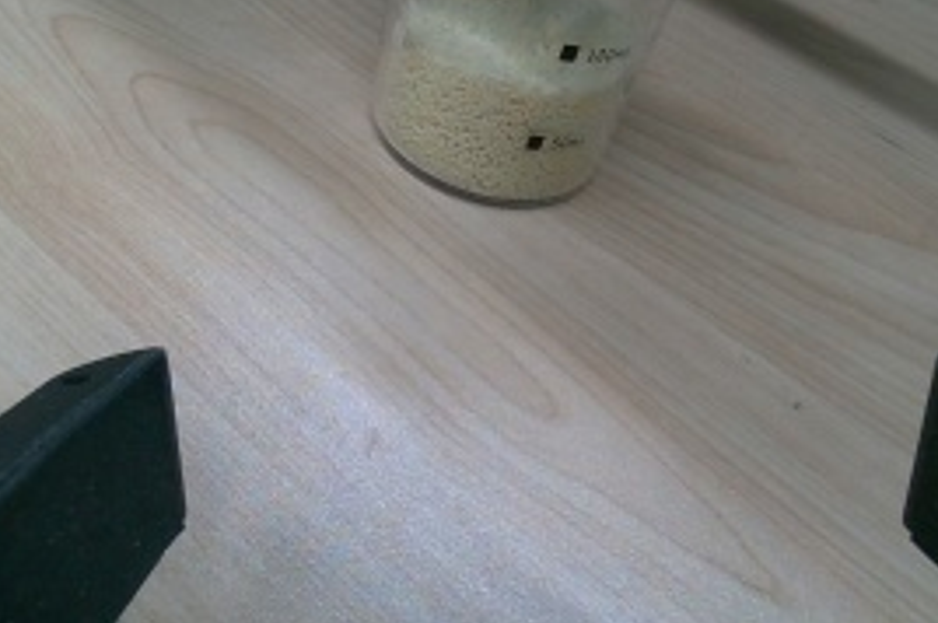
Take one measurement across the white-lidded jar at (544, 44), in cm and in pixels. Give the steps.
Physical span ≈ 5.4 cm
Endpoints: (389, 20), (642, 59)
Span in the image = √((642 − 389)² + (59 − 20)²) = 256 px
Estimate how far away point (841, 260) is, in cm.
19.5
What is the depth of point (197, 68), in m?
0.18
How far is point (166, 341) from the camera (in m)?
0.13
